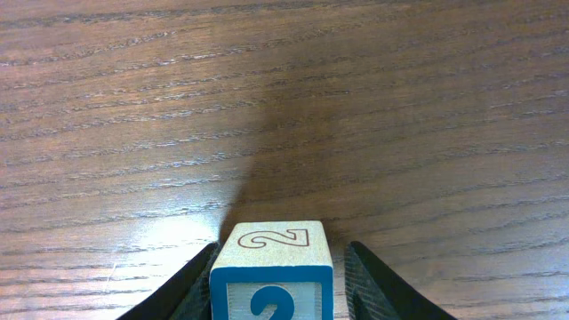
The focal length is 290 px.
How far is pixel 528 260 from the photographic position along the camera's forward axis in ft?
0.314

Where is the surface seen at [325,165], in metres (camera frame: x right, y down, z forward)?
(0.014, 0.002, 0.094)

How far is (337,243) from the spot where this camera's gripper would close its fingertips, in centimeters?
2.0

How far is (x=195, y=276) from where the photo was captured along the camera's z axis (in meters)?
0.073

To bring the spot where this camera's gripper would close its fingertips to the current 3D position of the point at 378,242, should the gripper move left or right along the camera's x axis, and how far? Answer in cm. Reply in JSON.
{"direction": "right", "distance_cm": 3.3}

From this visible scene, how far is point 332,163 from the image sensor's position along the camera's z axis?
0.094 metres

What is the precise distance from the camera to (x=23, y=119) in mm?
96

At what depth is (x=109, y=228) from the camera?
10.0cm

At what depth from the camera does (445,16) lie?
0.284 ft

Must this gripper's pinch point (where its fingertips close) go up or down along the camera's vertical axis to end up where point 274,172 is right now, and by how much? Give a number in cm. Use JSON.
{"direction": "up", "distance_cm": 3.1}

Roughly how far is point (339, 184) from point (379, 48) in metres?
0.044

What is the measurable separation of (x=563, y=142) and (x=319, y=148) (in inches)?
3.01

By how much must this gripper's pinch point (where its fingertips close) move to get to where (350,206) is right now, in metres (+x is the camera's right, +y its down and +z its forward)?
(0.023, -0.019, 0.001)

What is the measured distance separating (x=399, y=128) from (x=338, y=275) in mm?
53

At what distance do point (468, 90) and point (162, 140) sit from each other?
9.9 cm

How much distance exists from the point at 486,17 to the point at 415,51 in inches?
0.90

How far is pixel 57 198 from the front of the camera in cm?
9.9

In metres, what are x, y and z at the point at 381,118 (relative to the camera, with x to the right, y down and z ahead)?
(0.032, -0.013, 0.091)

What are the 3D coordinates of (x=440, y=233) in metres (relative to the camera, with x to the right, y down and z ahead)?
(0.053, 0.025, 0.096)

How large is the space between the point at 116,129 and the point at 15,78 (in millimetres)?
37

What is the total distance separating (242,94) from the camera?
0.302 feet

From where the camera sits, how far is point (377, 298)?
63mm
